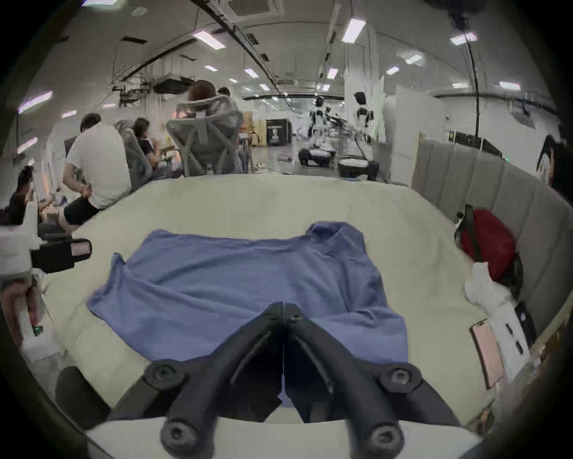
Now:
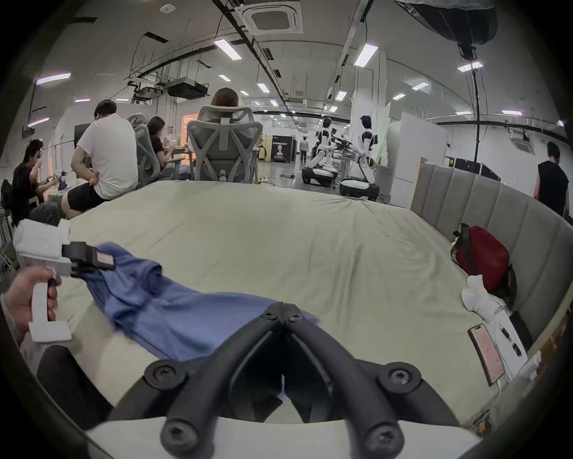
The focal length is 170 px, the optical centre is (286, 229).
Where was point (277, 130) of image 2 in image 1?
[271, 114]
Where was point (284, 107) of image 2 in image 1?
[276, 90]
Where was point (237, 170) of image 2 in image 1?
[224, 161]
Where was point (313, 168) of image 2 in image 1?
[310, 150]
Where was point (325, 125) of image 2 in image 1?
[318, 105]
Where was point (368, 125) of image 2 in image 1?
[362, 102]
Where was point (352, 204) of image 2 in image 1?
[347, 187]
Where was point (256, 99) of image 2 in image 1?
[246, 85]
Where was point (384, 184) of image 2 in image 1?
[383, 160]
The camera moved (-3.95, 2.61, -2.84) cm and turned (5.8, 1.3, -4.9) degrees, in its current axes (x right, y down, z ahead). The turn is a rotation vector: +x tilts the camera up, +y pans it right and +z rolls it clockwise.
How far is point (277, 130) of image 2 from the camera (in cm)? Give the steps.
Match in image 1: (271, 114)
Lens distortion: too large to triangulate
Depth by eye ≈ 683.4 cm
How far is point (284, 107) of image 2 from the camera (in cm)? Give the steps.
Match in image 1: (276, 90)
Lens distortion: too large to triangulate
Depth by eye ≈ 659.6 cm
